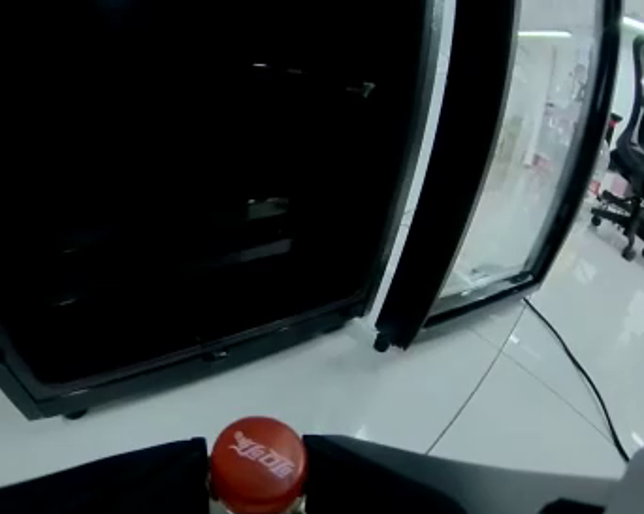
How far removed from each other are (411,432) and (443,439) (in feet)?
0.133

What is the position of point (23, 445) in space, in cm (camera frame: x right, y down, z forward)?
(-30.0, 19.3, 14.9)

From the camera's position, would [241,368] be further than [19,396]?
Yes

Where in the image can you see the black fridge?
(147,104)

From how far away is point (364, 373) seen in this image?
32.2 centimetres

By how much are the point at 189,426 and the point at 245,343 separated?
0.342 feet

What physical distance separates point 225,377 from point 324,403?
11.3 centimetres

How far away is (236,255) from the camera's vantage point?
28.7cm

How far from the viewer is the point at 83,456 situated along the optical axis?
0.557 ft

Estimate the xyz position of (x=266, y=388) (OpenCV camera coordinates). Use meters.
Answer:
(-0.055, 0.142, 0.280)

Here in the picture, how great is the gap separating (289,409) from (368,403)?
8.9 centimetres

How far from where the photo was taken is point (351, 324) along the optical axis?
37.3 cm

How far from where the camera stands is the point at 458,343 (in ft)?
1.272

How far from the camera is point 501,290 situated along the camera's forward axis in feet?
1.439

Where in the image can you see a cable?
[592, 385]

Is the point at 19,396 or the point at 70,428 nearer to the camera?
the point at 19,396

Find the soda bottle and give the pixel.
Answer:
(258, 465)

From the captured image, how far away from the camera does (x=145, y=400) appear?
0.233 metres

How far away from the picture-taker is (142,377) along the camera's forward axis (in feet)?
0.687
